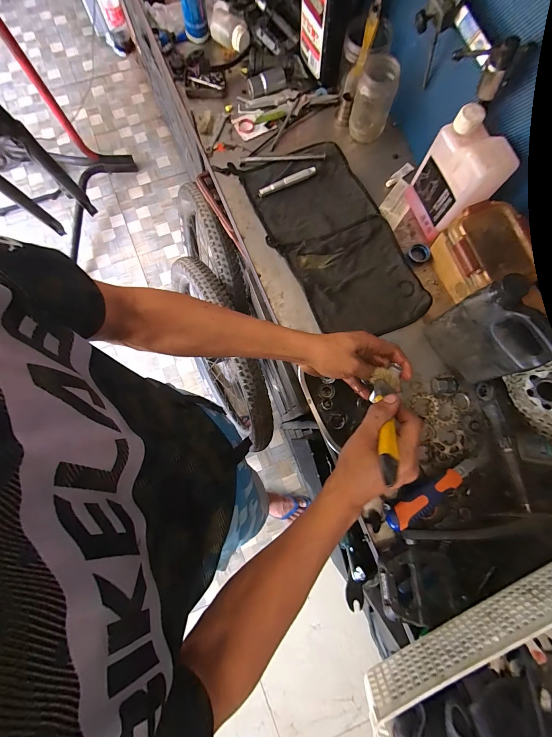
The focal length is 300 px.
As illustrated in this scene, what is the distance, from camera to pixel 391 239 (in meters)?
0.60

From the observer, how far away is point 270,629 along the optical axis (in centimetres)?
30.8

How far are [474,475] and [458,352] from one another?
0.22m

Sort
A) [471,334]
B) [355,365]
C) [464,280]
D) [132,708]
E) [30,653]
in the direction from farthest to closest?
1. [464,280]
2. [471,334]
3. [355,365]
4. [132,708]
5. [30,653]

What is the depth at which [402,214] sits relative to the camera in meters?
0.61

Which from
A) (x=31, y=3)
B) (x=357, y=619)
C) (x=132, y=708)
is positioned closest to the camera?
(x=132, y=708)

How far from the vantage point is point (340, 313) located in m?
0.57

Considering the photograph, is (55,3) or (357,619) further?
(55,3)

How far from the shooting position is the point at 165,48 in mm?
678

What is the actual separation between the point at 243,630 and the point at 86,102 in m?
2.40

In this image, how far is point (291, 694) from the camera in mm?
1132

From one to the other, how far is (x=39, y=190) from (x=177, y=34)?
128.2 centimetres

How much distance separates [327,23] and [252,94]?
7.09 inches

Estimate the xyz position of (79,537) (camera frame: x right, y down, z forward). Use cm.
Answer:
(-11.8, 10.1, 18.1)

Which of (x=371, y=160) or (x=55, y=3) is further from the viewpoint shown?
(x=55, y=3)

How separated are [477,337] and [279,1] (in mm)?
811

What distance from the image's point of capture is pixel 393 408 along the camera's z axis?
35.2 cm

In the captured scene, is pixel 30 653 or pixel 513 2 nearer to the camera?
pixel 30 653

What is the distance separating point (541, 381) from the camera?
45.1cm

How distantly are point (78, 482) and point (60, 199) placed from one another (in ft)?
5.96

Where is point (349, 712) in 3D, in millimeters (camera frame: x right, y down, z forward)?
(273, 1284, 1130)

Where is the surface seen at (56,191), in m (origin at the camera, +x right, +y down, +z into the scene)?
(-1.071, -0.863, 1.480)

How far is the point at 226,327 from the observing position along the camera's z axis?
0.39 meters
